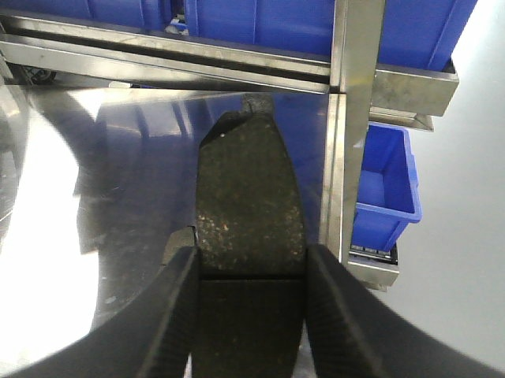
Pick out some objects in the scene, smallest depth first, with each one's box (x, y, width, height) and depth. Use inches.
1. blue plastic bin: [185, 0, 292, 71], 23.8 in
2. blue plastic bin: [352, 125, 70, 126], 45.9 in

